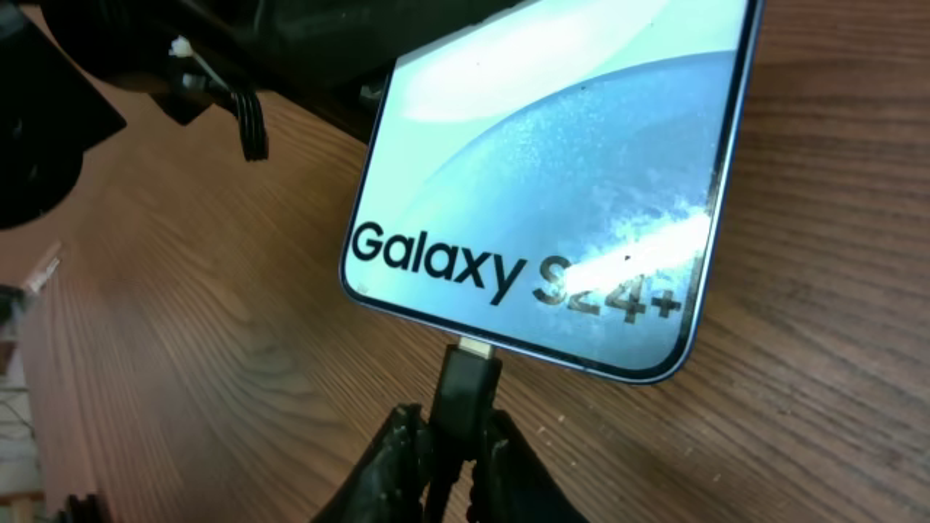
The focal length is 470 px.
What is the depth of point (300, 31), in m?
0.100
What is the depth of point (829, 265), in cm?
18.4
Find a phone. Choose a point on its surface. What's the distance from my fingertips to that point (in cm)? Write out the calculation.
Where the fingertips would meet: at (460, 432), depth ≈ 9.5 cm
Phone: at (538, 212), depth ≈ 8.8 cm
Ahead = object depth − fingertip depth = 8.8 − 9.5 = -0.7 cm
Right of the fingertips ≈ 1.4 cm
Down from the fingertips ≈ -4.3 cm
Straight-line distance = √(ahead² + right² + down²) = √((-0.7)² + 1.4² + (-4.3)²) = 4.6 cm
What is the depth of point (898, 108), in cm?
19.1
